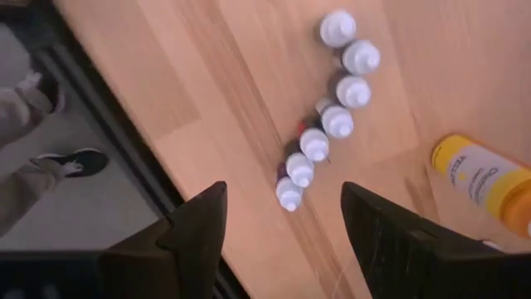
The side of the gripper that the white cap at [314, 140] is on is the right.
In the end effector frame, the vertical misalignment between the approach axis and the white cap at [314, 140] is 0.4 centimeters up.
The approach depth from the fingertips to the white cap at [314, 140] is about 5.8 centimeters.
